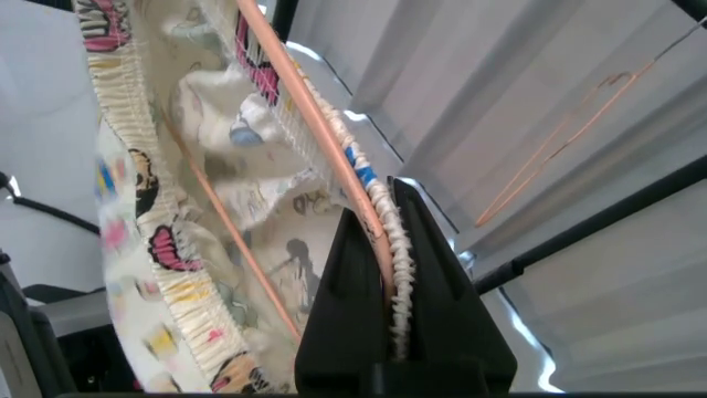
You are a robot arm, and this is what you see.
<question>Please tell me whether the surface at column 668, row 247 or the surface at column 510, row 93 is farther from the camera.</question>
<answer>The surface at column 510, row 93</answer>
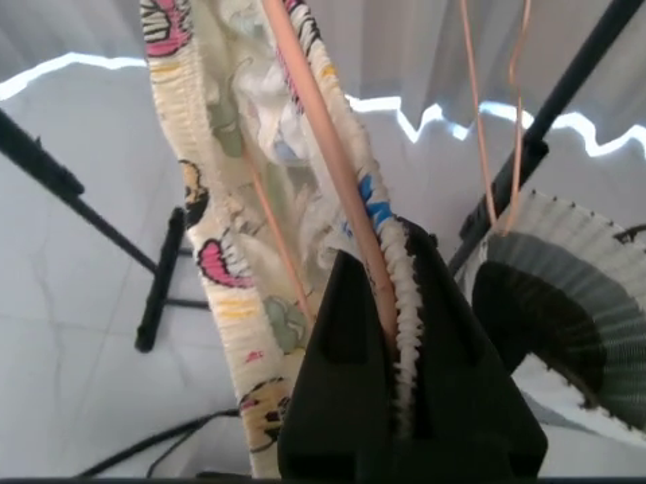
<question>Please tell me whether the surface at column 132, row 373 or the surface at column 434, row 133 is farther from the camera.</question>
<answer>The surface at column 434, row 133</answer>
